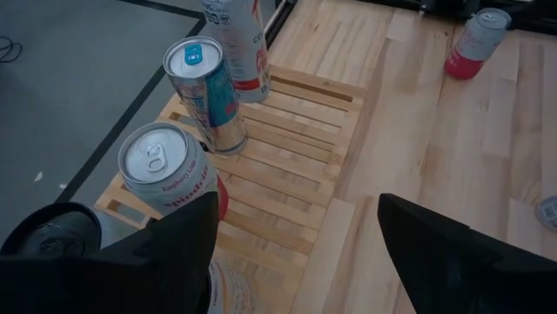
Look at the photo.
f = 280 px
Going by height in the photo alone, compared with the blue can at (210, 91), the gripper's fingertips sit lower.
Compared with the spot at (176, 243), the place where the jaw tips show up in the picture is higher.
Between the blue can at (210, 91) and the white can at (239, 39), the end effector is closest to the blue can.
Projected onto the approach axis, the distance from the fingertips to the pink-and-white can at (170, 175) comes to 8.8 cm.
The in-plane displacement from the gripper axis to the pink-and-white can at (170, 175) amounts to 8.9 cm left and 2.4 cm down.
